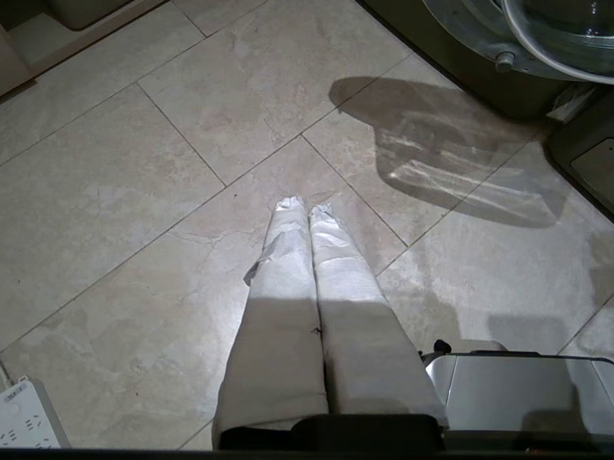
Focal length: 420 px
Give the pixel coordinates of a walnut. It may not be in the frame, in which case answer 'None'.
None
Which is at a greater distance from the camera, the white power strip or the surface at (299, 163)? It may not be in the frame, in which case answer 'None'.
The surface at (299, 163)
